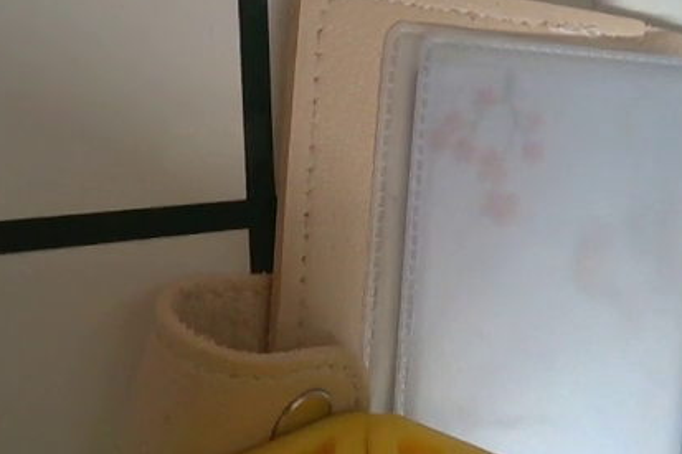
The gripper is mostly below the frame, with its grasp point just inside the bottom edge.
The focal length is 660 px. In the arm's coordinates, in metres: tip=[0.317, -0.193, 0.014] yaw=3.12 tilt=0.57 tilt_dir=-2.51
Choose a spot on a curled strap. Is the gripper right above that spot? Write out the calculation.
Curled strap: at (205, 377)
Going straight down, the gripper lands at: (352, 429)
Offset right in the image ~ -0.023 m
Offset up in the image ~ 0.016 m
Image right, in the arm's axes = (cos(yaw), sin(yaw)) = (cos(3.12), sin(3.12)) = (-1.000, 0.022)
Image up, in the arm's axes = (-sin(yaw), cos(yaw)) = (-0.022, -1.000)
Move = offset right * image right + offset up * image up = -0.023 * (-1.000, 0.022) + 0.016 * (-0.022, -1.000) = (0.023, -0.017) m
Target = tip + move = (0.317, -0.193) + (0.023, -0.017) = (0.340, -0.210) m
Distance to move = sqrt(0.023**2 + (-0.017)**2) = 0.029 m
Lined up (within 0.02 m)? 0.029 >= 0.02, so no
